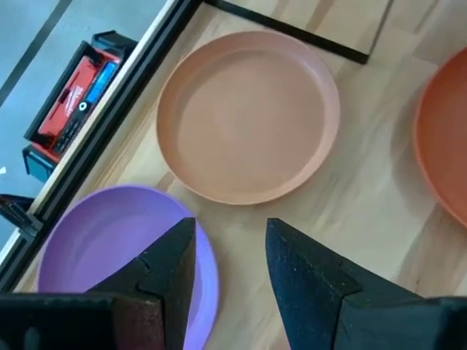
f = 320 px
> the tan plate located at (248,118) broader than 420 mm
no
